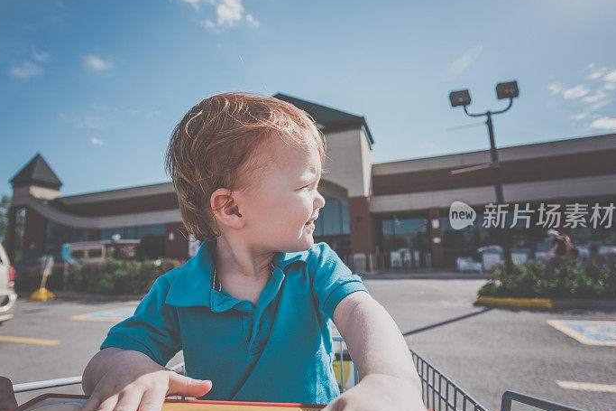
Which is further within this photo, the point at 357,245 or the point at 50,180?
the point at 357,245

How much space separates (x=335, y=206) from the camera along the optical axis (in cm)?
1807

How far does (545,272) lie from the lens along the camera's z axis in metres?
7.45

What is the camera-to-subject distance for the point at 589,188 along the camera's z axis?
16172 millimetres

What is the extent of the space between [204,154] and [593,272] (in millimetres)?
9078

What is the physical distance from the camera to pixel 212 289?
0.91 metres

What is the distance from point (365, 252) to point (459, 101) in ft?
31.8

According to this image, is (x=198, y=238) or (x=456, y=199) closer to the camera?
(x=198, y=238)

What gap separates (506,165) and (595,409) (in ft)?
56.3

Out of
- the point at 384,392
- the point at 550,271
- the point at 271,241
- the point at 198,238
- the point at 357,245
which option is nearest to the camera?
the point at 384,392

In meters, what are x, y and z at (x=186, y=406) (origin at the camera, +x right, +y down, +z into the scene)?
(-0.18, 0.30, 0.46)

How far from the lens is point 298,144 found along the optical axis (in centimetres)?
90

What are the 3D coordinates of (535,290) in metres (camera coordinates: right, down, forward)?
(4.70, 1.77, 7.05)

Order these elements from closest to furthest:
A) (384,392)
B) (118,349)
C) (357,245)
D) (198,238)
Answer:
(384,392)
(118,349)
(198,238)
(357,245)

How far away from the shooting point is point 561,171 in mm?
16726

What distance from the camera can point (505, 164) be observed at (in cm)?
1733

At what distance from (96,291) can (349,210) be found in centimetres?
1151

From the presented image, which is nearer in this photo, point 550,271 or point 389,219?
point 550,271

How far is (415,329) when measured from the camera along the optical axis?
15.8 feet

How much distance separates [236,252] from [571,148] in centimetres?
2024

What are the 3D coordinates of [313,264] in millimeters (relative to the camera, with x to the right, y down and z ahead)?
(14, 182, 1007)

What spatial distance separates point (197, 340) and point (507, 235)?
909cm

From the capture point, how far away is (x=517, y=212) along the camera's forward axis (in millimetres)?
16621
